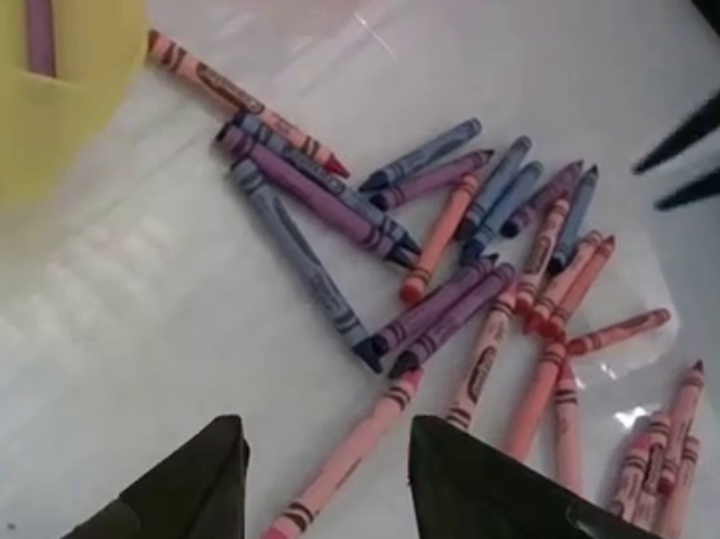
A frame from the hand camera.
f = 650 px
> In relation to the blue crayon at column 464, row 132, is the bluish crayon at column 247, row 174 right or left in the image?
left
> Estimate from the photo: is the pink-red crayon at column 291, row 526 within 70 millimeters of the gripper's fingertips in a straight line? (Y/N)
N
> which way does the bluish crayon at column 247, row 174 move in the image to get to the pink-red crayon at column 291, row 526, up or down?
down
> which direction in depth does the blue crayon at column 464, row 132 travel to get to the pink-red crayon at column 291, row 526: farther from the camera or closer to it?
closer
> In the frame, which way do you look from the blue crayon at column 464, row 132 to find the pink-red crayon at column 291, row 526: down or up?
down
> would the gripper's fingertips end up short of the bluish crayon at column 247, row 174 after going 210 millimeters forward? (Y/N)
N
